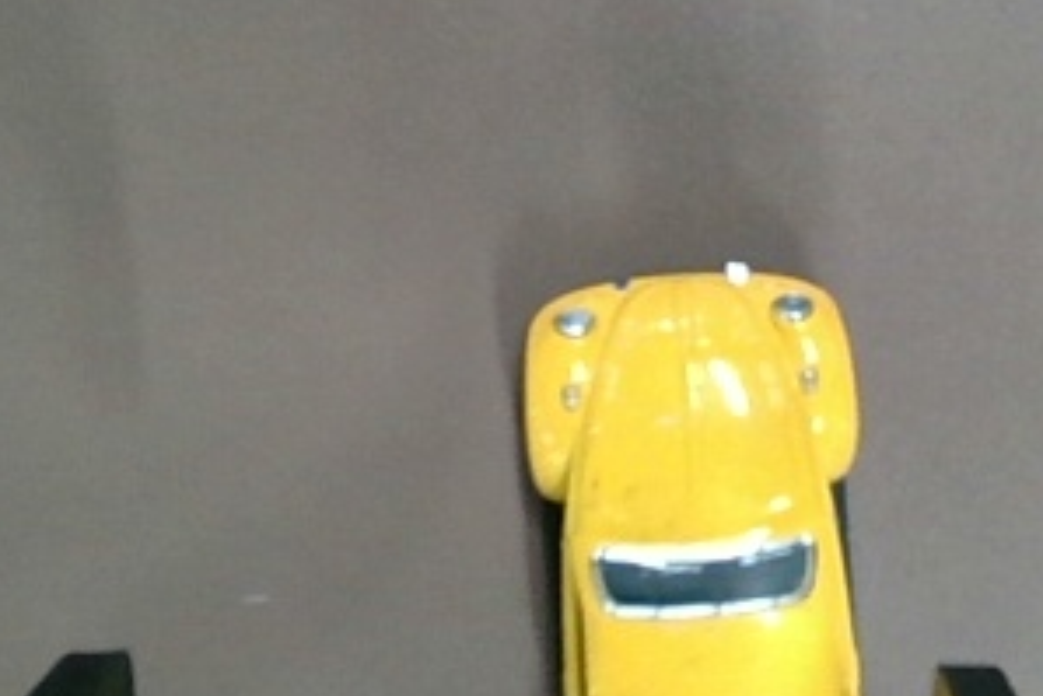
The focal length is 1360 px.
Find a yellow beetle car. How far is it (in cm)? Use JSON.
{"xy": [691, 400], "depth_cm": 18.2}
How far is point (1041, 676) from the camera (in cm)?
21.1
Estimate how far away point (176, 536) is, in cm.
20.9
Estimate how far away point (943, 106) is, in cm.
20.6
